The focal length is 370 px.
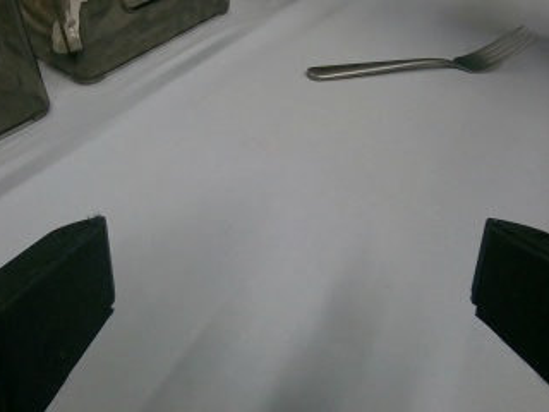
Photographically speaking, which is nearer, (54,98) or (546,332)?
(546,332)

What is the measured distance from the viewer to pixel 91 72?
0.207 metres

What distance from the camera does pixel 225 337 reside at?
0.441 ft

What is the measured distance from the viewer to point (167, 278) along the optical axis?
14.4 cm

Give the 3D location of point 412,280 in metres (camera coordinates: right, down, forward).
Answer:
(0.060, 0.033, 0.165)

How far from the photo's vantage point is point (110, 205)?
161mm

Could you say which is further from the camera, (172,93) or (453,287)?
(172,93)

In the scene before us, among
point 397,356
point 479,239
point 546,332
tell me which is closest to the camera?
point 546,332

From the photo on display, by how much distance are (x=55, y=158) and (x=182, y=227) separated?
7.3 centimetres

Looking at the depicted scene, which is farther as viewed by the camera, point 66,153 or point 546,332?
point 66,153

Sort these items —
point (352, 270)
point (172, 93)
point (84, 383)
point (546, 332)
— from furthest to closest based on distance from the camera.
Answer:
1. point (172, 93)
2. point (352, 270)
3. point (84, 383)
4. point (546, 332)

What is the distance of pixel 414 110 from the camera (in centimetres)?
25.0

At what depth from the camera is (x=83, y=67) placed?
202 mm

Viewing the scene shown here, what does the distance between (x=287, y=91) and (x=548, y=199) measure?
16.4 centimetres

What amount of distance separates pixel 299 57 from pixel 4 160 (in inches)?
7.73

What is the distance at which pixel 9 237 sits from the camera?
14.3 cm

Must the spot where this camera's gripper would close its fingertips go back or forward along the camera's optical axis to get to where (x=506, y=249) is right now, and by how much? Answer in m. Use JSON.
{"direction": "back", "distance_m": 0.035}

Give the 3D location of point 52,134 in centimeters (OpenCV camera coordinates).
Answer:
(-11.2, -3.6, 18.0)

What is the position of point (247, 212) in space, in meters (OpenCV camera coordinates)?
(-0.012, 0.003, 0.172)

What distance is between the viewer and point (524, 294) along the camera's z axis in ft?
0.247

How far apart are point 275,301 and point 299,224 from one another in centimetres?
4.1

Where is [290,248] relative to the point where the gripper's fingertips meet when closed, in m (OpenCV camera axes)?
(0.002, 0.012, 0.051)

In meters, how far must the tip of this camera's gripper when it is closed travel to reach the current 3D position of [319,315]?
0.051

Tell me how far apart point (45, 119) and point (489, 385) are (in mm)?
233

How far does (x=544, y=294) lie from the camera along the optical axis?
71mm

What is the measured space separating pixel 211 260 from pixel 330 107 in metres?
0.133

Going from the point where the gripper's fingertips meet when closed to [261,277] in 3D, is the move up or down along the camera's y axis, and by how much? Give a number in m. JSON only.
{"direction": "down", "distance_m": 0.023}
